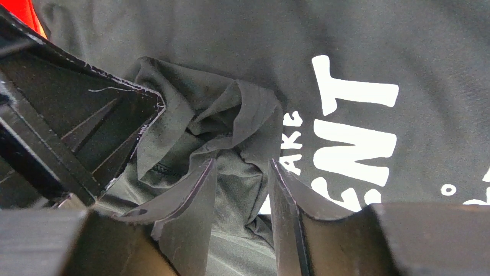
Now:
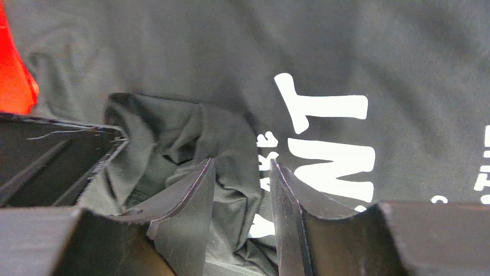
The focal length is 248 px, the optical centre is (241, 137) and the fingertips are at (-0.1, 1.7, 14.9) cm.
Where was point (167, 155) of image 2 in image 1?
[189, 128]
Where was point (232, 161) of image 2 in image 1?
[257, 137]
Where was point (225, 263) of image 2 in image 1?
[233, 237]
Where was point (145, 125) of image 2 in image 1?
[180, 95]
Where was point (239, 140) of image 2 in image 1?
[266, 116]
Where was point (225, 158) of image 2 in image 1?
[250, 134]
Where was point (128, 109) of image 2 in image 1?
[162, 75]
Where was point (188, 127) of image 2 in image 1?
[218, 101]
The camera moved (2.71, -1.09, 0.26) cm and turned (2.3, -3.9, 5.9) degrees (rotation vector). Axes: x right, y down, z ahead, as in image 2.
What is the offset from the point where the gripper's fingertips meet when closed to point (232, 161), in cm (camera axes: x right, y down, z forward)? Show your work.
Match in image 1: (257, 137)
Lens distortion: small
With the camera's turn undone = (257, 137) rotated by (-2.3, 3.9, -5.9) degrees = (274, 144)
Shift in x = 274 - 232 = 42 px
Pixels from centre = 274 - 241 = 33 px
Depth = (focal length × move right - pixels from centre × move ahead) / shift = (248 × 2.71 - 33 × 0.26) / 42 = (672.08 - 8.58) / 42 = 663.5 / 42 = 15.8 cm
Right of the camera = (x - centre x) × depth / focal length = (232 - 241) × 15.8 / 248 = -0.6 cm
Down from the camera = (y - centre y) × depth / focal length = (161 - 137) × 15.8 / 248 = 1.5 cm
Offset = (right, down, depth) - fingertips = (-0.6, 1.5, 15.8) - (-0.1, 1.7, 14.9) = (-0.5, -0.2, 0.9) cm
Between the fingers? maybe
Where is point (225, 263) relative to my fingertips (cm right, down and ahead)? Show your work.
Match in image 1: (233, 237)
Lens distortion: small
With the camera's turn undone = (233, 237) rotated by (-2.3, 3.9, -5.9) degrees = (261, 248)
Shift in x = 261 - 225 = 36 px
Pixels from centre = 261 - 241 = 20 px
Depth = (focal length × move right - pixels from centre × move ahead) / shift = (248 × 2.71 - 20 × 0.26) / 36 = (672.08 - 5.2) / 36 = 666.88 / 36 = 18.5 cm
Right of the camera = (x - centre x) × depth / focal length = (225 - 241) × 18.5 / 248 = -1.2 cm
Down from the camera = (y - centre y) × depth / focal length = (263 - 137) × 18.5 / 248 = 9.4 cm
Offset = (right, down, depth) - fingertips = (-1.2, 9.4, 18.5) - (-0.1, 1.7, 14.9) = (-1.1, 7.7, 3.6) cm
Between the fingers? no
